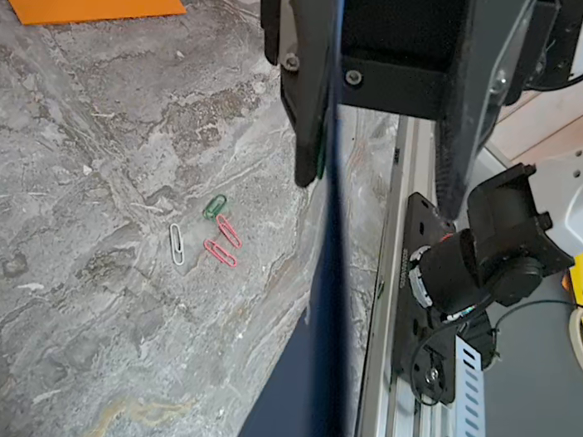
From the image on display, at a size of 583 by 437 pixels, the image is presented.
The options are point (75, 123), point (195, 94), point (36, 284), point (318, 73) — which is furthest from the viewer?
point (195, 94)

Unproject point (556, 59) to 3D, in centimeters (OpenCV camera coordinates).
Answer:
(14.6, -8.2, 28.8)

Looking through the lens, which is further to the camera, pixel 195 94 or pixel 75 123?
pixel 195 94

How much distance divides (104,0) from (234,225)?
0.231 metres

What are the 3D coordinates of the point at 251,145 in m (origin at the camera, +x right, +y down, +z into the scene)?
(-0.037, -0.067, 0.535)

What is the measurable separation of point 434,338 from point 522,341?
0.163 meters

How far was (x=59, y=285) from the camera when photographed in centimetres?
37.6

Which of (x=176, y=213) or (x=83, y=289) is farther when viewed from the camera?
(x=176, y=213)

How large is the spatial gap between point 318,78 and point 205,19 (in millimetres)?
487

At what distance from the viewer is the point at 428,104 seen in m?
0.192

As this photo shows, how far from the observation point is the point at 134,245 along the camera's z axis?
42.0 cm

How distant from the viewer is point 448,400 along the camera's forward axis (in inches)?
18.88

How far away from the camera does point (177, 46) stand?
551 millimetres

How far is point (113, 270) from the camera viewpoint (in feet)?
1.317

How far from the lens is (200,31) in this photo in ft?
1.912

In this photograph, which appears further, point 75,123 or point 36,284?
point 75,123

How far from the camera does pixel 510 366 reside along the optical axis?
22.46 inches

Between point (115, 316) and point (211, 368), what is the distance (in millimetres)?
73

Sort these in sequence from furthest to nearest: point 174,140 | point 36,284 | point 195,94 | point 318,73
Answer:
1. point 195,94
2. point 174,140
3. point 36,284
4. point 318,73

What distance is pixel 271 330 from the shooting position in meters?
0.444

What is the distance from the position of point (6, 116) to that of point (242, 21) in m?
0.299

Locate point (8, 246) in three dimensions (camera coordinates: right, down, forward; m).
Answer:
(-0.176, 0.014, 0.371)

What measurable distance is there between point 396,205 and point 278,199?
140mm
